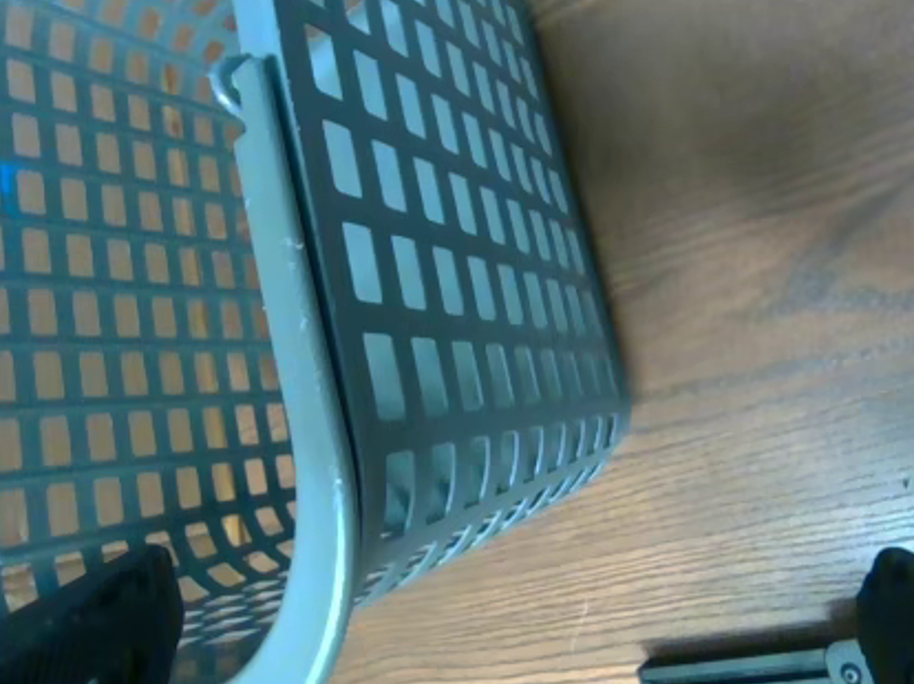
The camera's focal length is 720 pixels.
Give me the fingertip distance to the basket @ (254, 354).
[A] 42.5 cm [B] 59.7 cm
[A]
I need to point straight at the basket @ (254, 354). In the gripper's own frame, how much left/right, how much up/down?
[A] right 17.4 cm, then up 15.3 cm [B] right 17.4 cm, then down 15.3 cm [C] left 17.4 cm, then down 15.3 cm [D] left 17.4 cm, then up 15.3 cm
[C]
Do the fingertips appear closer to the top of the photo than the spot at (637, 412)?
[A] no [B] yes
[A]
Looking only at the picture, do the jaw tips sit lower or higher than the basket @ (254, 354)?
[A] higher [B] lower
[B]
